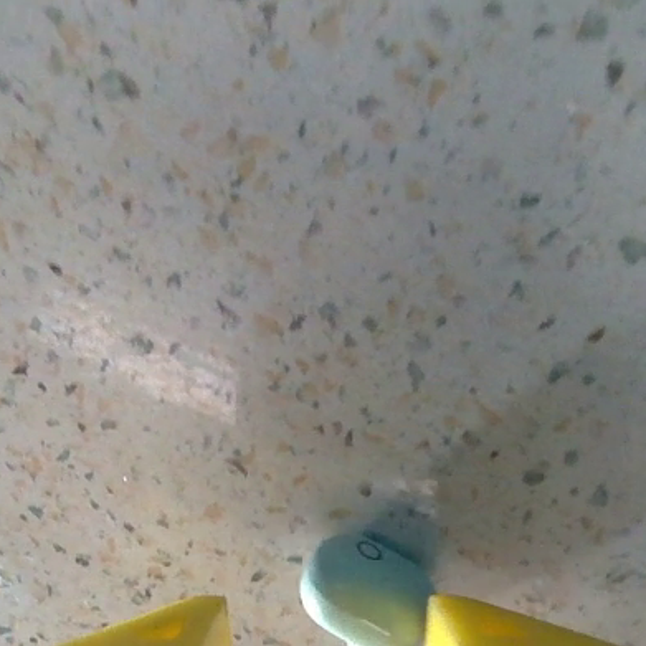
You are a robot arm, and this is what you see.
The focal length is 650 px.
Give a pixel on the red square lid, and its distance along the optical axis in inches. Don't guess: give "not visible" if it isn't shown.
not visible
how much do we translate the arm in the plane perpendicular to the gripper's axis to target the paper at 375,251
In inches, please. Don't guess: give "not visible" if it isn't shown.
not visible
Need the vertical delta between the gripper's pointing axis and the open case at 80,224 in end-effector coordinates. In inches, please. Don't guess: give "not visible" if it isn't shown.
not visible
